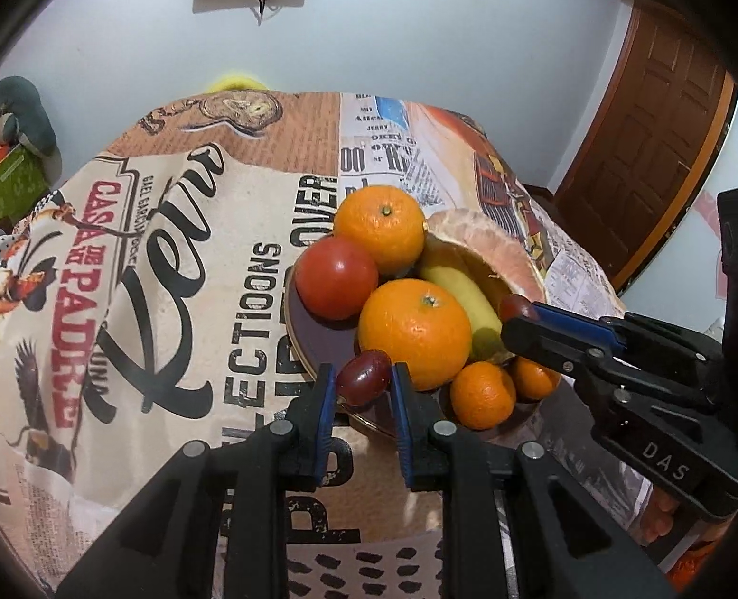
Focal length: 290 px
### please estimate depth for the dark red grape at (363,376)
The depth is 11.5 centimeters.

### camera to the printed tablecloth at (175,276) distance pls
About 17.7 centimeters from the camera.

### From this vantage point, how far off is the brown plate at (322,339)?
I'd say 16.1 centimeters.

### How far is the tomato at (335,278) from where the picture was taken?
That's 15.7 centimeters.

